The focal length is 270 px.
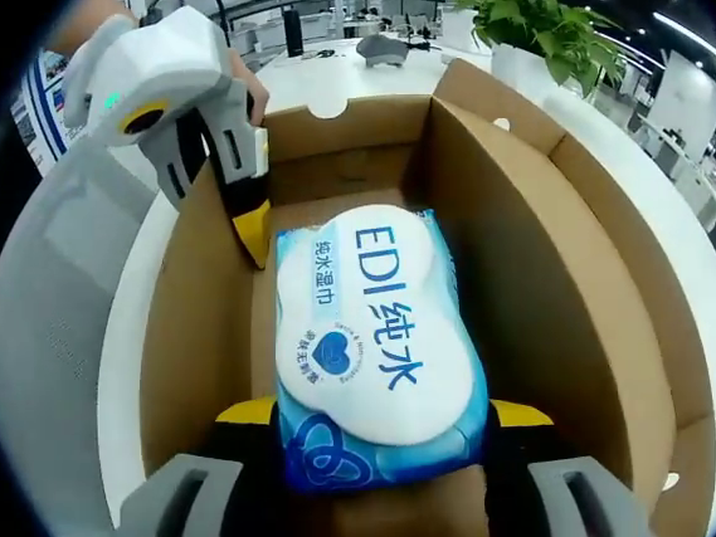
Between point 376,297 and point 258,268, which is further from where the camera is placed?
point 258,268

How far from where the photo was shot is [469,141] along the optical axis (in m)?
0.125

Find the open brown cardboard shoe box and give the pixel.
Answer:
[584, 265]

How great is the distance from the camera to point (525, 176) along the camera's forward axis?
0.112m

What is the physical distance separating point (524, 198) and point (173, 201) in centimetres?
20.2

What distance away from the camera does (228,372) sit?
0.122 meters

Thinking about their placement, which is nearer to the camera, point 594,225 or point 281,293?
point 281,293

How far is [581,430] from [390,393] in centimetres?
7.5

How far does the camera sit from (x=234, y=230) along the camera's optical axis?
0.540ft

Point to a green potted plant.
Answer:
(539, 22)

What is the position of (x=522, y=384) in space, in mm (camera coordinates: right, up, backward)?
(74, -52, -95)

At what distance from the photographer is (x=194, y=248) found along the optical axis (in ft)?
0.372

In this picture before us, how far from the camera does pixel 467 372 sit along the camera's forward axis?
8.3 centimetres

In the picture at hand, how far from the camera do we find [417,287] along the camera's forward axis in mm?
103

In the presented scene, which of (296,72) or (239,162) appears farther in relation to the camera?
(296,72)

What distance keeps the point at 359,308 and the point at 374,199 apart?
0.142 m

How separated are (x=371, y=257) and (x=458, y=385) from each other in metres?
0.063

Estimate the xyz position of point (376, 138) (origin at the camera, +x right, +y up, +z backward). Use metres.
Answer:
(0.012, 0.096, -0.179)

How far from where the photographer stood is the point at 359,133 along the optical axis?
0.174 metres
